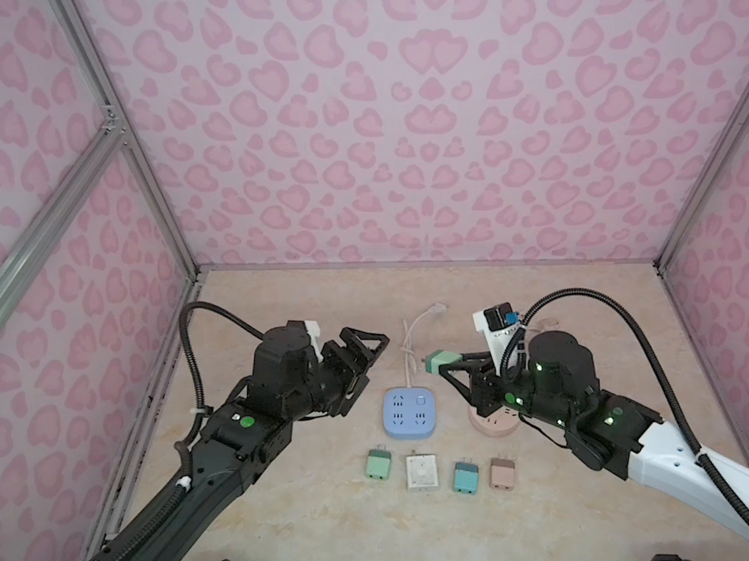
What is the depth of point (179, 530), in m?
0.459
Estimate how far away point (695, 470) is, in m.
0.499
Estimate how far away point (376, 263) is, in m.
1.268
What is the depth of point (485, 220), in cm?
117.2
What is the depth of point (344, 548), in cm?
82.6
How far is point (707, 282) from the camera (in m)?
1.113
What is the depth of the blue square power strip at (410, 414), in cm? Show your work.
Real size: about 9.8 cm
Opposite edges: (410, 388), (410, 440)
Apparent size = 440 - 388 = 52 px
Focal length: about 500 px
Distance from the camera = focal length * real size / apparent size = 500 * 9.8 / 52 = 94.2 cm
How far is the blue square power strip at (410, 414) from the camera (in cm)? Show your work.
Real size: about 10.0 cm
Opposite edges: (384, 414), (436, 414)
Apparent size = 436 - 384 = 52 px
Distance from the camera = focal length * real size / apparent size = 500 * 10.0 / 52 = 96.2 cm
